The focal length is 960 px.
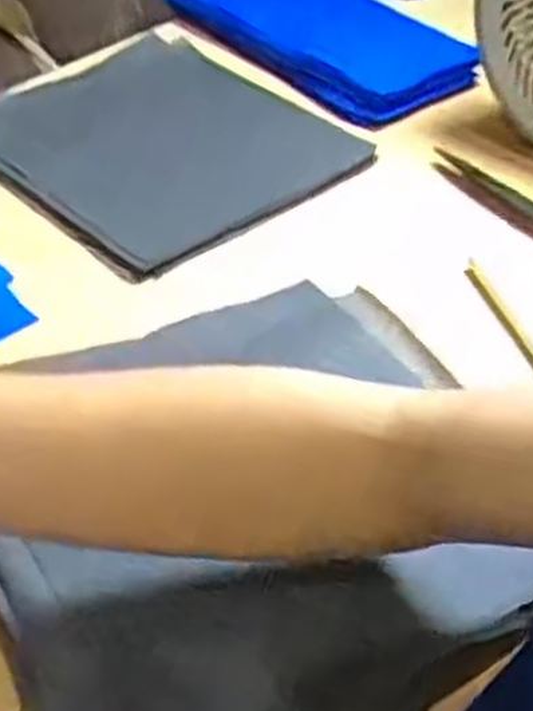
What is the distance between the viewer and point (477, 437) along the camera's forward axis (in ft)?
1.042

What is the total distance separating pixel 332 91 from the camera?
76.2 centimetres

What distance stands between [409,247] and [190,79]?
0.745 feet

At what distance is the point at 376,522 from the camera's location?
13.46 inches

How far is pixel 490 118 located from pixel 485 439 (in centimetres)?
46.7

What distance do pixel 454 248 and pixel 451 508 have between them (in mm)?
348

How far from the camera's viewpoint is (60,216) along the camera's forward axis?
67.4 centimetres

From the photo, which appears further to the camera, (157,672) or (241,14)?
(241,14)

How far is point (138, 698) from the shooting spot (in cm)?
36.5

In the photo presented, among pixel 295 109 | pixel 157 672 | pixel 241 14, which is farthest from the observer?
pixel 241 14

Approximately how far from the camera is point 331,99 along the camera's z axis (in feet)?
2.513

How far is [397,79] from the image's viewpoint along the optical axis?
943mm

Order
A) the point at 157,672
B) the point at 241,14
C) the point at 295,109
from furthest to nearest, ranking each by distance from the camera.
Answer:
the point at 241,14 > the point at 295,109 > the point at 157,672

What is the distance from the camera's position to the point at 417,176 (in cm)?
70.2

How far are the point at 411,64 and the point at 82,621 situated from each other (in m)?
0.668

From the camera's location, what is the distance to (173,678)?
37.1 centimetres

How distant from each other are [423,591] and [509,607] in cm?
3.7

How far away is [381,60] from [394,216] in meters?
0.303

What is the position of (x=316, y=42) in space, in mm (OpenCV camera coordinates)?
(50, -291, 955)

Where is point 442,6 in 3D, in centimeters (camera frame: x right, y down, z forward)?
(17.6, -34.0, 99.6)

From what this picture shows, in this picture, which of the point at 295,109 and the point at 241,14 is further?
the point at 241,14

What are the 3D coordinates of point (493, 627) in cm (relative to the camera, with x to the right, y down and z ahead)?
(9.7, 11.6, 39.2)
